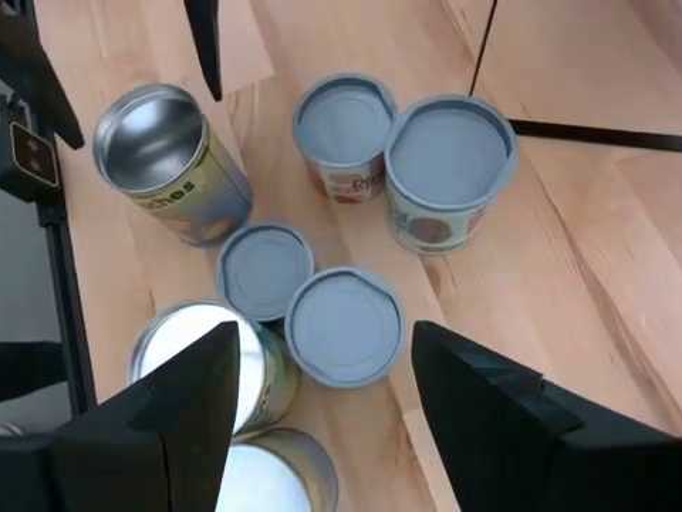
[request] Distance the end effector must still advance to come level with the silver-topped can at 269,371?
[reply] Still 8.7 centimetres.
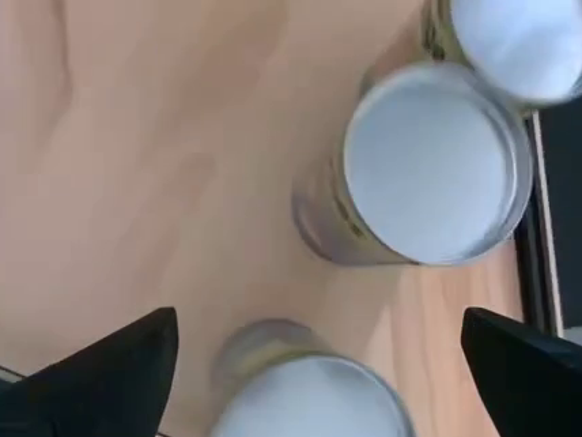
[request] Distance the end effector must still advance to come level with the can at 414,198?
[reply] Still 5.5 centimetres.
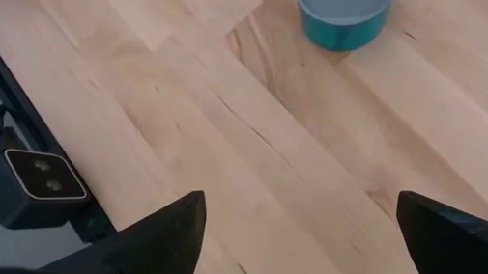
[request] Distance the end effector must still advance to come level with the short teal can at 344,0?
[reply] Still 12.6 centimetres.
